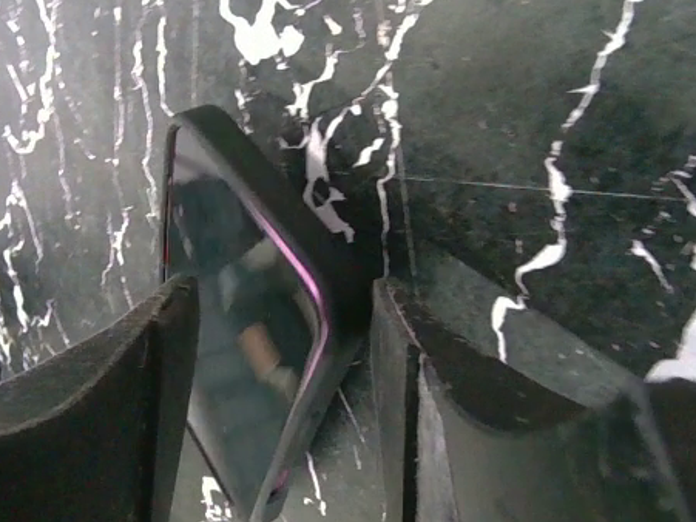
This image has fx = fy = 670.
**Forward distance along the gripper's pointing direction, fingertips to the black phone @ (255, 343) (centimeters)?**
0.7 centimeters

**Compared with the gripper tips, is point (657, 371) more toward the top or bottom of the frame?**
bottom

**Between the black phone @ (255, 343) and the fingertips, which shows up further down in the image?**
the black phone @ (255, 343)

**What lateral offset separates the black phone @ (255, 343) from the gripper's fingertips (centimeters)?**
left by 0.9 centimeters

